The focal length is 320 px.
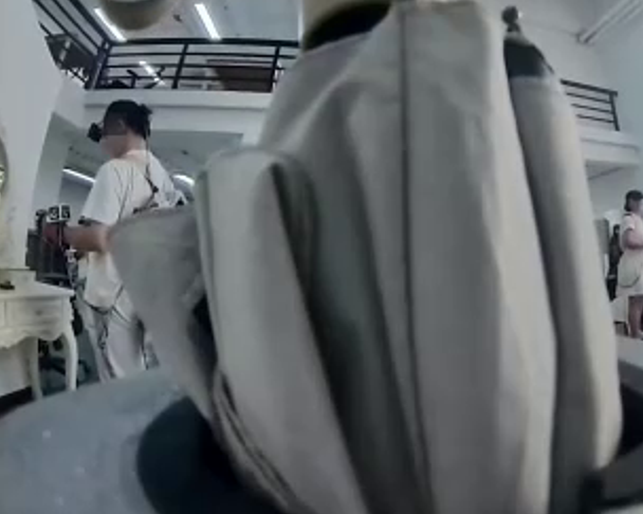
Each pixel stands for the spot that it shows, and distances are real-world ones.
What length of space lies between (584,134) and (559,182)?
4703mm

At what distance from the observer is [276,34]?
15.588 feet

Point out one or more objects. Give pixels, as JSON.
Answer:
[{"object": "umbrella", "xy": [415, 280]}]

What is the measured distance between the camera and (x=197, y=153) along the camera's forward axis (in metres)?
4.668

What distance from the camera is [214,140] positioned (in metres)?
3.822

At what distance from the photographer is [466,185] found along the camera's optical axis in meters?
0.057

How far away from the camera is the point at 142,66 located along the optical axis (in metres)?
3.700

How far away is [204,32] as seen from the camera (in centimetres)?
472.4

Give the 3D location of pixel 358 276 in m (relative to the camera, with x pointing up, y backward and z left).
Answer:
(-0.004, -0.072, -0.008)

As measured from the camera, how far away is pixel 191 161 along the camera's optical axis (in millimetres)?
5018

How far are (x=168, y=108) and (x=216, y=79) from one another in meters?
0.684

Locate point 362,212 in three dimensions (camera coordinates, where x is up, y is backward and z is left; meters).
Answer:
(0.010, -0.070, -0.009)

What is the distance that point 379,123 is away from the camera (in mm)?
64

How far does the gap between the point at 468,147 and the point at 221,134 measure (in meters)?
3.886

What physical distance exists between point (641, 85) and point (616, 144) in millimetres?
990
